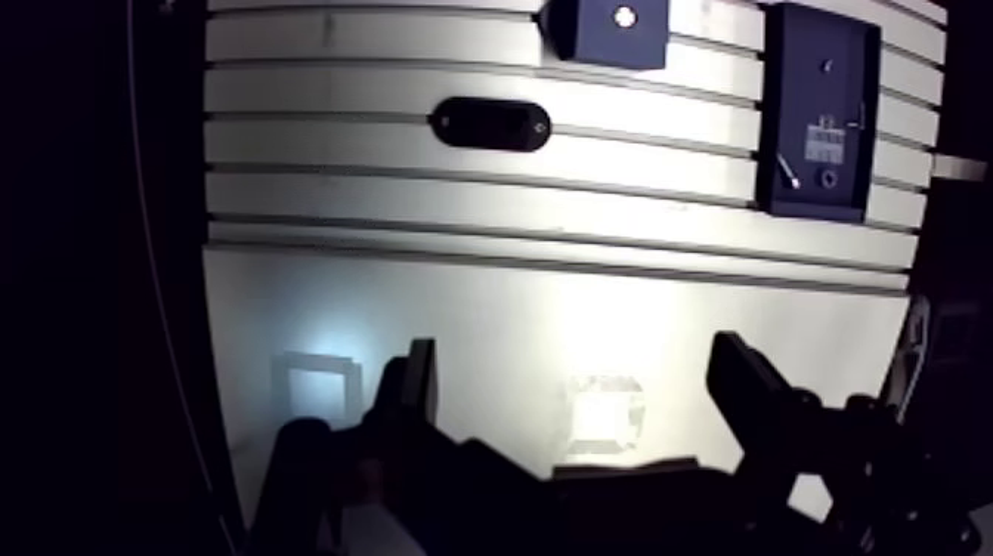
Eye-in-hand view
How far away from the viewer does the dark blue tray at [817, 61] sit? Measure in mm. I'd say 458 millimeters.
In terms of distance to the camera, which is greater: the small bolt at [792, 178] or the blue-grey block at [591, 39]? The small bolt sits farther back.
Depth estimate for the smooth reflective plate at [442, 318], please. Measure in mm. Depth: 541 millimeters.
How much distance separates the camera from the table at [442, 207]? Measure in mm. I'd say 517 millimeters.
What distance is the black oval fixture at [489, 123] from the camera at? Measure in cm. Depth: 47.7 centimeters.
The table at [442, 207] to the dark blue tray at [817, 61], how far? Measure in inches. Roughly 16.0 inches in a straight line.
